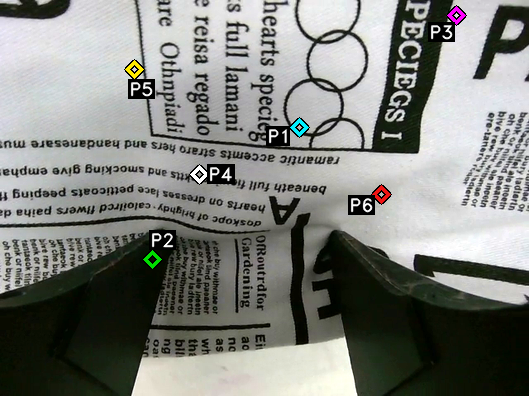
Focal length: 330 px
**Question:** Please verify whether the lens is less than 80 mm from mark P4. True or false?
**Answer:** False

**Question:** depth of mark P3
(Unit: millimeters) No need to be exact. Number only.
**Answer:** 106

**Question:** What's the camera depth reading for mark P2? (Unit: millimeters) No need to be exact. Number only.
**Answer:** 129

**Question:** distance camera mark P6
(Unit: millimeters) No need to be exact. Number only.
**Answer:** 134

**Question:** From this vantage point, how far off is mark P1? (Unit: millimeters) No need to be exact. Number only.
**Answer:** 120

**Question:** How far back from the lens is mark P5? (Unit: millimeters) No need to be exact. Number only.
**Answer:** 110

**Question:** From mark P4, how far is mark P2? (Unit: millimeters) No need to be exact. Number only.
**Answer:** 39

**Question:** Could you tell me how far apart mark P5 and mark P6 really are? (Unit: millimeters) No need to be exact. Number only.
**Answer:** 105

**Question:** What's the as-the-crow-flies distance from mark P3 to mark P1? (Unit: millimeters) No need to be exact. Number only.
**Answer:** 62

